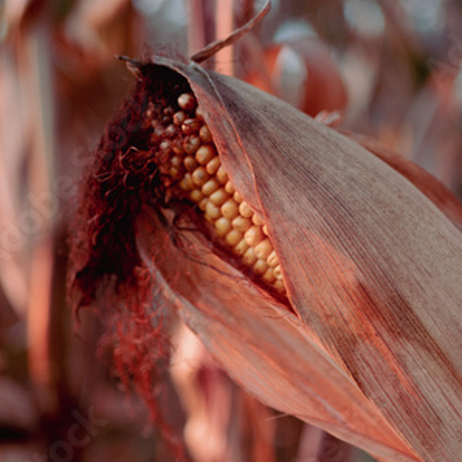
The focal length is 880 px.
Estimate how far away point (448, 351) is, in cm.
30.0
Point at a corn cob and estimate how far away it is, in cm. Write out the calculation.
Pixel: (208, 183)
Endpoints: (152, 99), (279, 292)
Span in the image = sqrt((279 - 152)**2 + (292 - 99)**2) = 231 px
Actual span ~ 8.5 cm
Depth = focal length * actual span / span in the image = 880 * 8.5 / 231 = 32.4 cm
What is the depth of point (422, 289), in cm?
30.2
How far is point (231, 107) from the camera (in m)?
0.304
